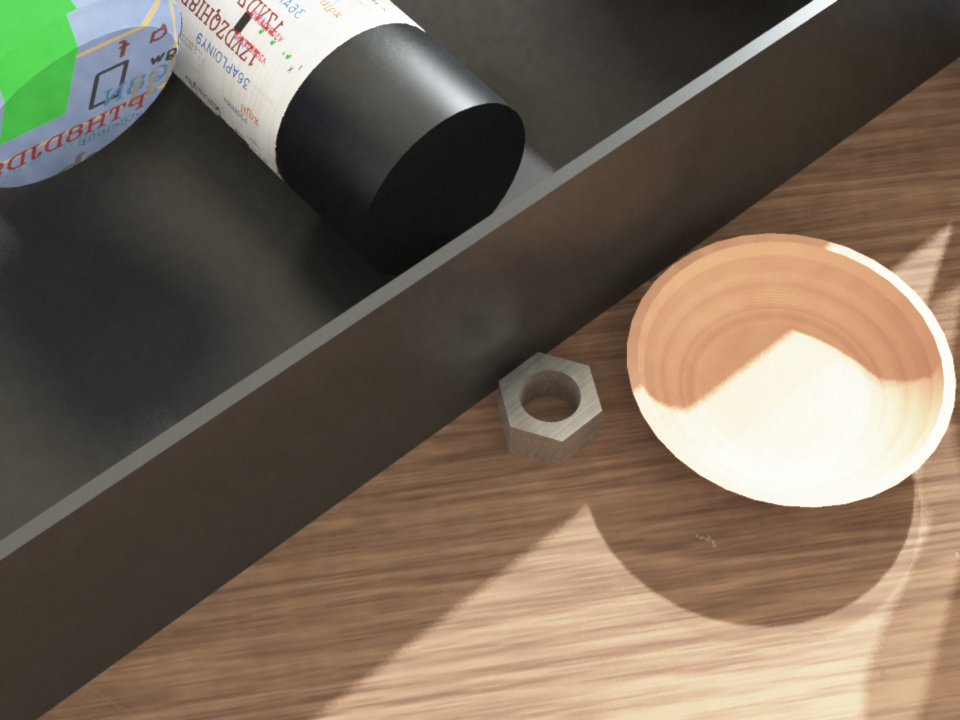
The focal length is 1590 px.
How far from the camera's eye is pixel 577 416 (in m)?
0.432

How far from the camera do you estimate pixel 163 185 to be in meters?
0.490

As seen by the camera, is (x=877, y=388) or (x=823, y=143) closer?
(x=877, y=388)

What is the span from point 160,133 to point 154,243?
1.72 inches

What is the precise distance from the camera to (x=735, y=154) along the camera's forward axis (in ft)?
1.500

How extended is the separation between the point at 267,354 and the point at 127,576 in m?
0.095

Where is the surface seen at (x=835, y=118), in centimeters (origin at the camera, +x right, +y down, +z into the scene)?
(10.9, -7.4, 49.0)

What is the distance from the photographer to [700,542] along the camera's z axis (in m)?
0.427

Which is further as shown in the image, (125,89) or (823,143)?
(823,143)

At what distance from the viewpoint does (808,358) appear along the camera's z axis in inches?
17.91

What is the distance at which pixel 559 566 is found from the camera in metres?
0.423

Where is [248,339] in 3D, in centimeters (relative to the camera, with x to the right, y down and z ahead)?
(-6.7, -0.6, 45.8)

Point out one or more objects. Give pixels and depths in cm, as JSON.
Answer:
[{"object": "bowl", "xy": [791, 370], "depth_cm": 45.3}]

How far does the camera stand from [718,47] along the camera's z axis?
52.4 centimetres

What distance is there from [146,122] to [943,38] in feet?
0.834

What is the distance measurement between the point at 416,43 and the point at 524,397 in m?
0.104

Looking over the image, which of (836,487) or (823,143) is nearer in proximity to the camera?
(836,487)

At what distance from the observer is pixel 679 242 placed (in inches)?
18.58
